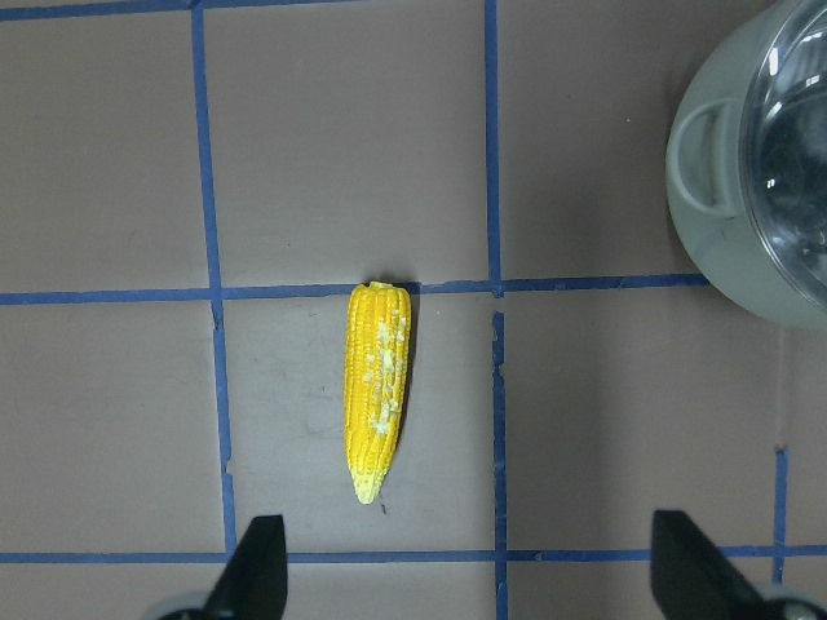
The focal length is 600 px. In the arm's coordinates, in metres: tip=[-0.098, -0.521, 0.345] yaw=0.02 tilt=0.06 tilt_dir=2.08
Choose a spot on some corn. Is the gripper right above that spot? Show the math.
Corn: pixel (380, 306)
Spot straight below the gripper: (447, 355)
Offset right in the picture ≈ -0.051 m
Offset up in the picture ≈ 0.045 m
Picture right, in the arm's axes = (cos(yaw), sin(yaw)) = (cos(0.02), sin(0.02)) = (1.000, 0.020)
Picture up, in the arm's axes = (-sin(yaw), cos(yaw)) = (-0.020, 1.000)
Move = offset right · picture right + offset up · picture up = -0.051 · (1.000, 0.020) + 0.045 · (-0.020, 1.000) = (-0.052, 0.044) m
Goal = tip + move = (-0.098, -0.521) + (-0.052, 0.044) = (-0.150, -0.477) m
Length of the move = √((-0.052)² + 0.044²) = 0.068 m
Lined up (within 0.02 m)? 0.068 ≥ 0.02, so no
